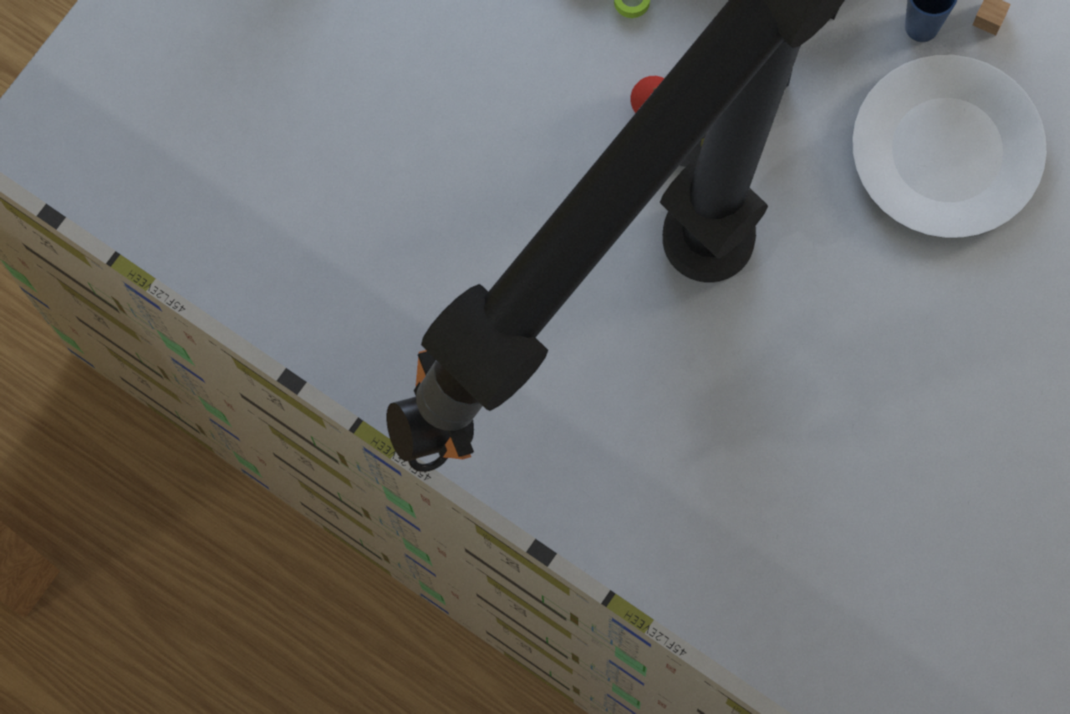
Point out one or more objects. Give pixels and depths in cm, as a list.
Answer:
- plate [949, 145]: 332.2 cm

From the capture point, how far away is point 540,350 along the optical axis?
2.65 m

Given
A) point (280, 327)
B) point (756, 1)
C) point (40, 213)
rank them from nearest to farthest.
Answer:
point (756, 1)
point (40, 213)
point (280, 327)

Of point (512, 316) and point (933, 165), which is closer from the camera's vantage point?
point (512, 316)

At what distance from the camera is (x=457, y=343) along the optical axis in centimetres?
264.5

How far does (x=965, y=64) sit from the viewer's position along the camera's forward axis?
333.4cm

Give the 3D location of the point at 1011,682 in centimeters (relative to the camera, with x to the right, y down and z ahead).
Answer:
(59.7, 40.7, 314.6)

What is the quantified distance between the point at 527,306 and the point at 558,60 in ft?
2.65

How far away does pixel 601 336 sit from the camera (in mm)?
3269

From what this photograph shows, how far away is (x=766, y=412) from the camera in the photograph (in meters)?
3.24

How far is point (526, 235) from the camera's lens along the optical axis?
3.31m

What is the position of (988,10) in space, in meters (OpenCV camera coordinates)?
(0.602, -0.460, 3.336)

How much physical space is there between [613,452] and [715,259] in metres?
0.28

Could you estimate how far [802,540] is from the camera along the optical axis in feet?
10.49

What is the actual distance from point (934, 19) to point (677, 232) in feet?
1.42

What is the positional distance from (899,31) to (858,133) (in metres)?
0.17

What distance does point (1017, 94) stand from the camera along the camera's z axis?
332.2 centimetres

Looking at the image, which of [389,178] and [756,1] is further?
[389,178]
